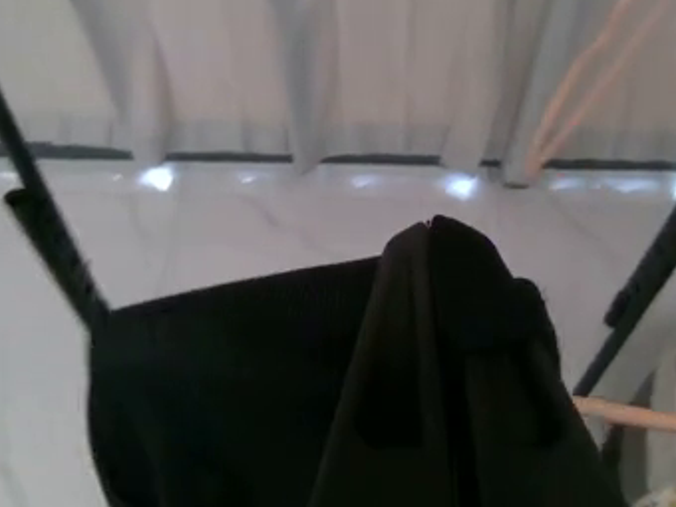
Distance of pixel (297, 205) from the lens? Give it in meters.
Approx. 1.630 meters.

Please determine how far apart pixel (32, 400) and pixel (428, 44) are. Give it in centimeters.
Approx. 113.2 centimeters.

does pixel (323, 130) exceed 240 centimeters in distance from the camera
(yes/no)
No.

